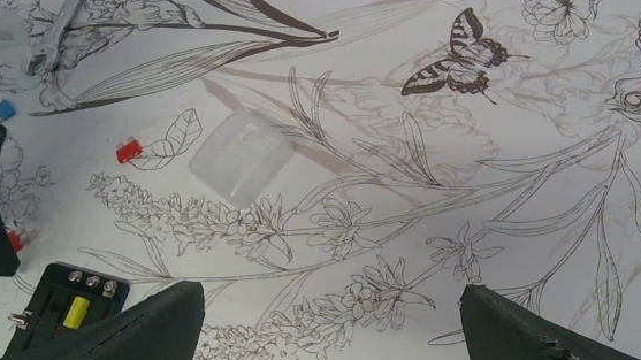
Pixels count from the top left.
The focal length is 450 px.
Determine how far the end effector tips are from the blue fuse located at <6, 110>.
(A) 40 cm
(B) 128 cm
(C) 71 cm
(D) 229 cm
Answer:
A
In this image, is the red fuse located at <129, 150> less than 20 cm from the tips of the fingers?
(A) Yes
(B) No
Answer:
B
